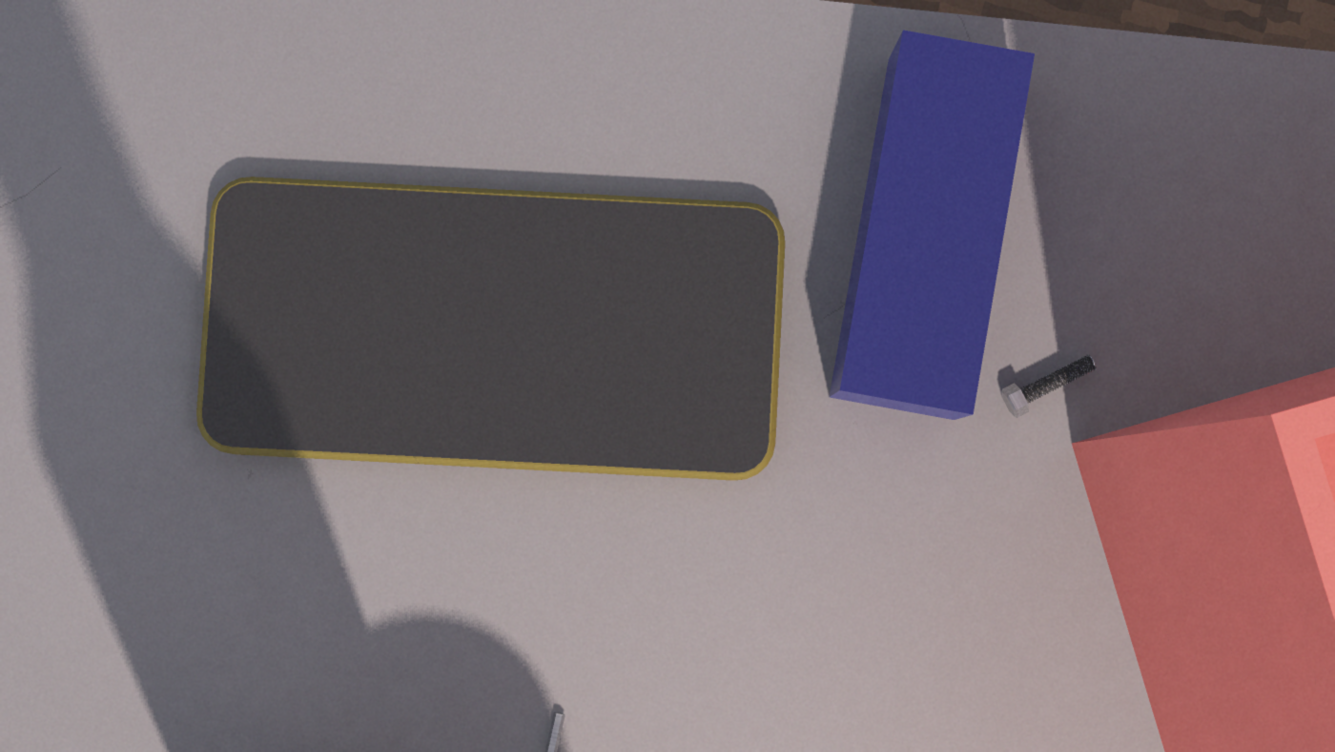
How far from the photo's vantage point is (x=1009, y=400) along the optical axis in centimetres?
50.4

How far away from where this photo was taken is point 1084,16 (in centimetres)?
141.9

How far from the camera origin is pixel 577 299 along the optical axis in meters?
0.506

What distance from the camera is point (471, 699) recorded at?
50.6cm

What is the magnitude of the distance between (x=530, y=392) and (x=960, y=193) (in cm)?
12.9

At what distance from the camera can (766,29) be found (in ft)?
1.703

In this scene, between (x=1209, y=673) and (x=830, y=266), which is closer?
(x=1209, y=673)

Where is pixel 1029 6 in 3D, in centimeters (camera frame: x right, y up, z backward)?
(28.2, 28.8, -141.9)

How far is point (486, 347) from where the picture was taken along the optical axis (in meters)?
0.505

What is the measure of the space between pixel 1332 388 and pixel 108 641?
0.329m

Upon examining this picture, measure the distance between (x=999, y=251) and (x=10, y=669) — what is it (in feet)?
0.969

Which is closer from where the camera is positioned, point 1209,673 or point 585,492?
point 1209,673

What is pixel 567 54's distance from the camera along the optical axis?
519mm

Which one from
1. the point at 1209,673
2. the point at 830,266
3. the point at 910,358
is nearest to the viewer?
the point at 1209,673

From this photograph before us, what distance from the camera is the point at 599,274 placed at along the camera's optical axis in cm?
50.6

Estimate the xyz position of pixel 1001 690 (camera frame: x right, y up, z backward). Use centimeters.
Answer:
(9.3, -8.7, -50.6)

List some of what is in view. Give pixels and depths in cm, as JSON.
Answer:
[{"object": "bolt", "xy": [1044, 386], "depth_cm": 50.6}, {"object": "block", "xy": [932, 226], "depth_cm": 48.3}]
